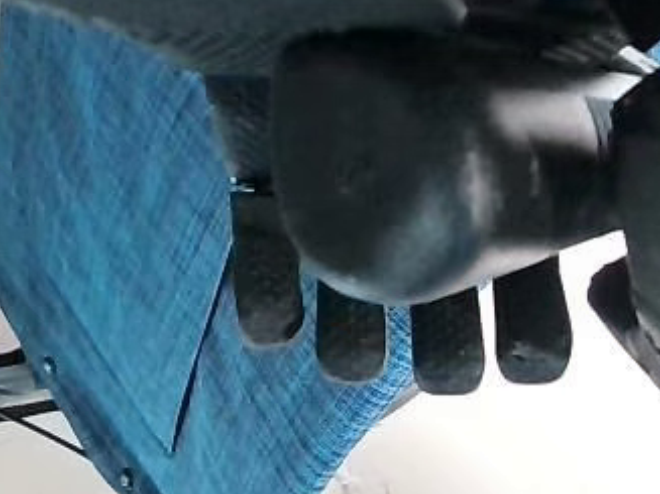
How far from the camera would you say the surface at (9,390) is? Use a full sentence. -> Along the camera's viewing axis, the surface at (9,390) is 21.6 inches out.
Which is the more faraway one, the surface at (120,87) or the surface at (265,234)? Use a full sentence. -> From the camera's viewpoint, the farther of the surface at (120,87) and the surface at (265,234) is the surface at (120,87).
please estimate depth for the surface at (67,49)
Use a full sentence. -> The surface at (67,49) appears at a camera distance of 16.3 inches.
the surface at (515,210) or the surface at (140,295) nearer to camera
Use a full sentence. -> Of the two, the surface at (515,210) and the surface at (140,295), the one nearest the camera is the surface at (515,210).
